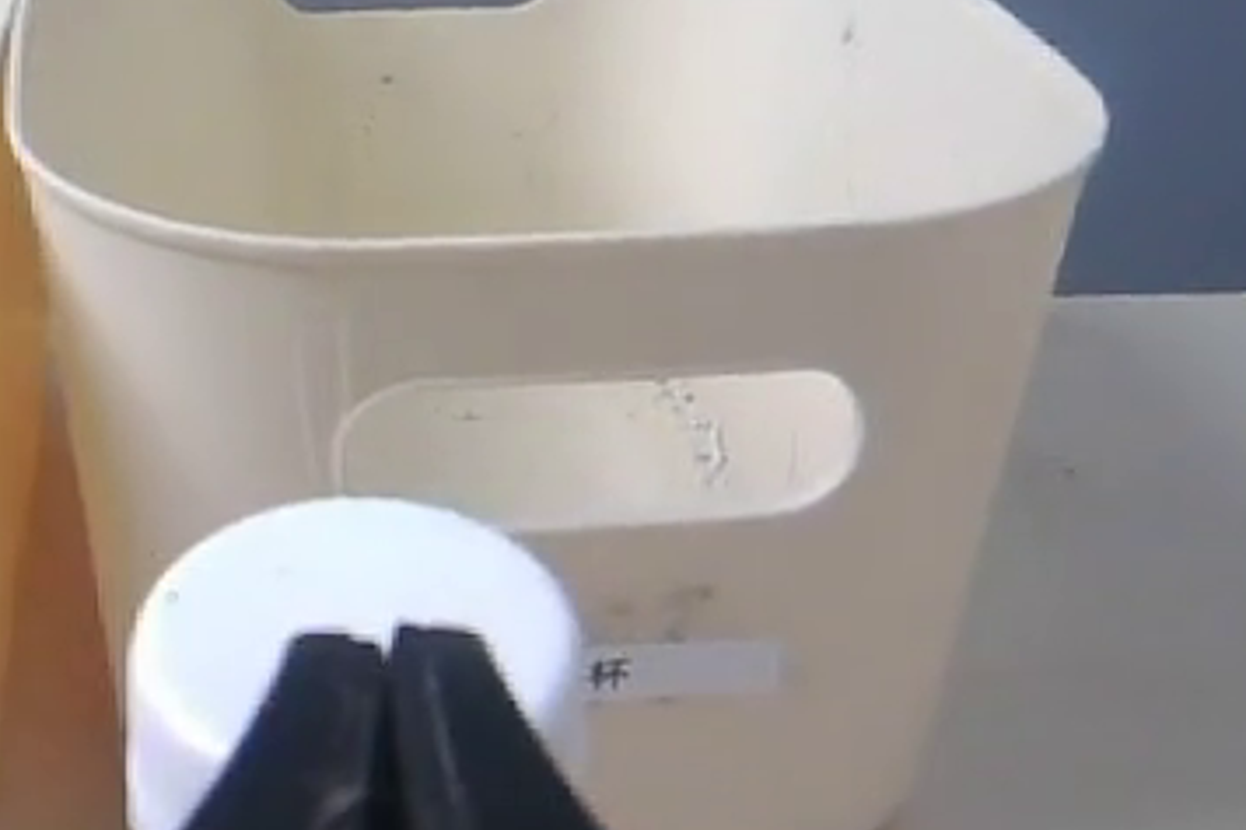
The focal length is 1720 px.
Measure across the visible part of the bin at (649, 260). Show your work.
Actual size ≈ 16.0 cm
Edge pixels: (21, 159), (1001, 448)
Apparent size = √((1001 - 21)² + (448 - 159)²) = 1022 px
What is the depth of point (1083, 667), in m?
0.371
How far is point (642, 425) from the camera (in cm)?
45.6
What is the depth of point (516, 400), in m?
0.465
